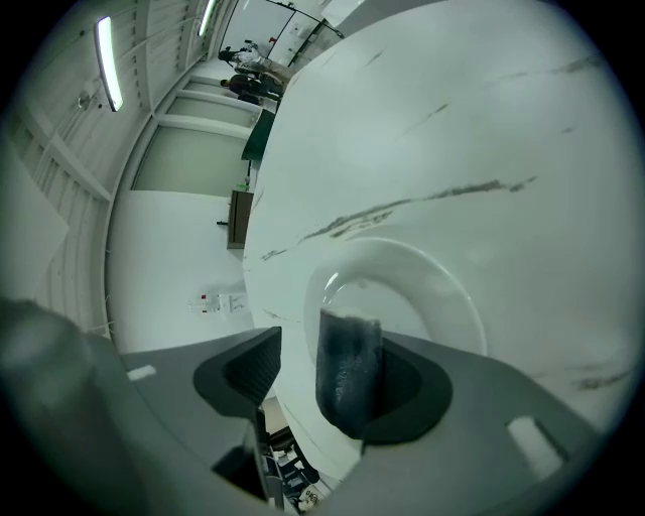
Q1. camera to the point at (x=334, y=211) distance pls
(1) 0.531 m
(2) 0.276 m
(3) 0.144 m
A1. 3

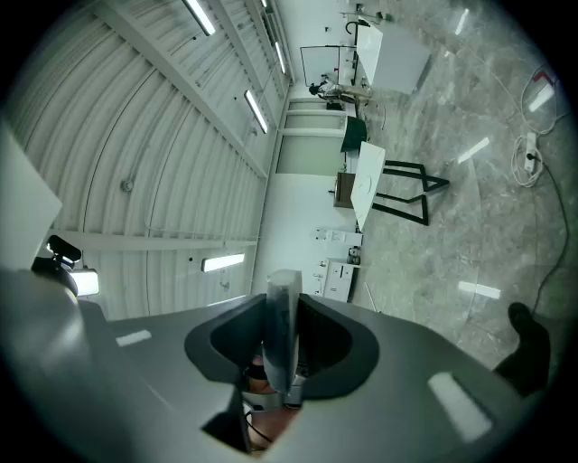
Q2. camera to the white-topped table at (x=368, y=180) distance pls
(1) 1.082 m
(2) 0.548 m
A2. 1

